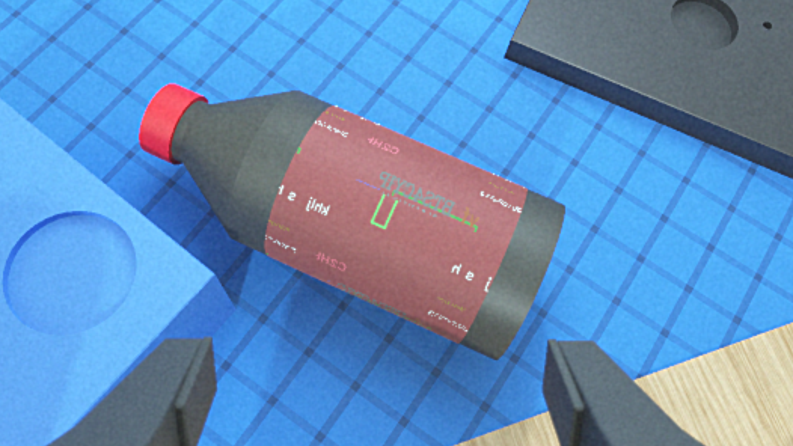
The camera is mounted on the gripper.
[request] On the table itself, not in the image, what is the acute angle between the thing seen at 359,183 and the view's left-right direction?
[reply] 24 deg
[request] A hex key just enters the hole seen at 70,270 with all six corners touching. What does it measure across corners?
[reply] 4.3 centimetres
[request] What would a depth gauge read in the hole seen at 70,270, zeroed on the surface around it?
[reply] 0.4 centimetres
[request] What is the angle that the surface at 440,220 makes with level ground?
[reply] 8 deg
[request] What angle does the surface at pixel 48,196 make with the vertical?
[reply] 90 deg
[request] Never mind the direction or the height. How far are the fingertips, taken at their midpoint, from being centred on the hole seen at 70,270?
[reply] 10.9 centimetres
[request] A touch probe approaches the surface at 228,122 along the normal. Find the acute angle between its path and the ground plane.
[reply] 59 deg
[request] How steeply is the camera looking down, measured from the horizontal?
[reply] 69 deg
